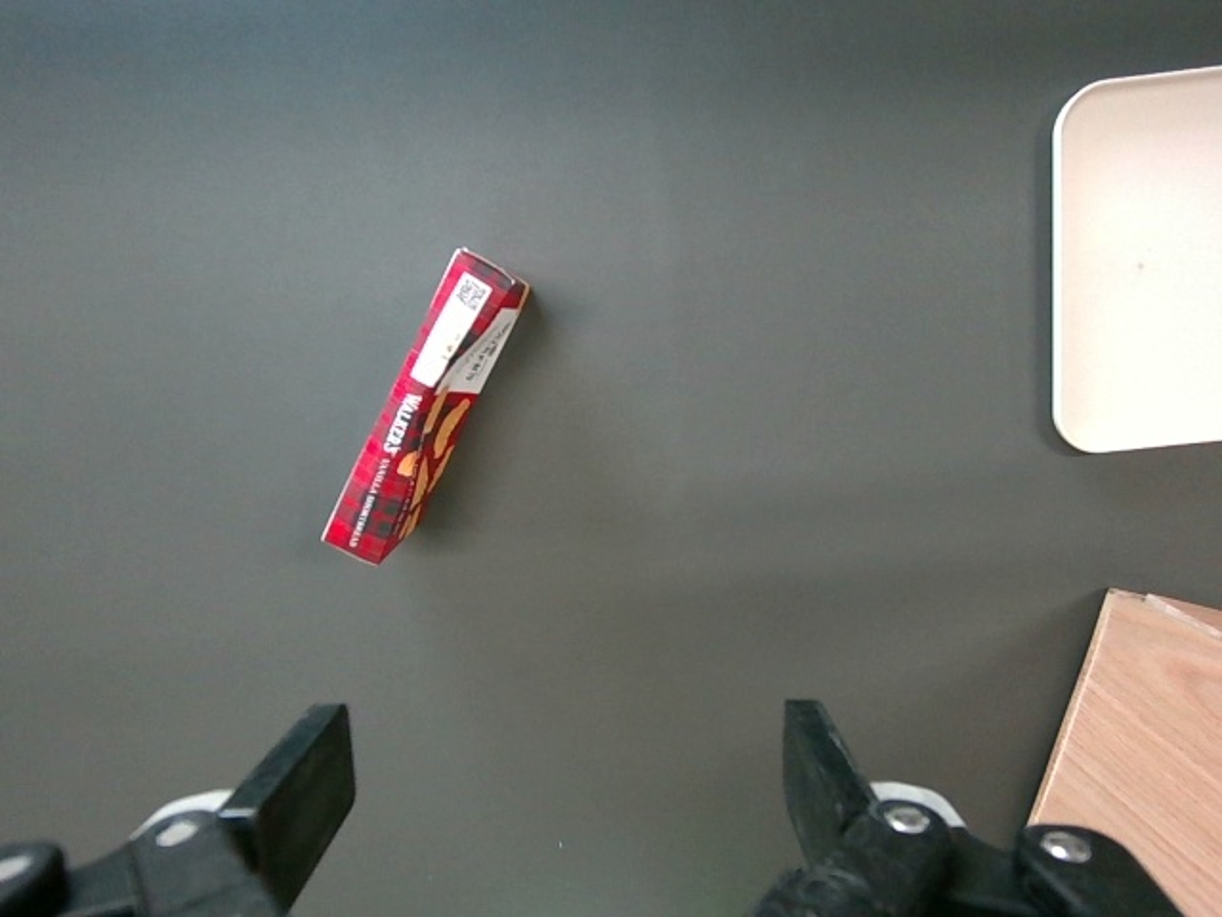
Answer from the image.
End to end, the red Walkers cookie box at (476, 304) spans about 21.4 cm.
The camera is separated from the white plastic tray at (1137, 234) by 54.5 cm.
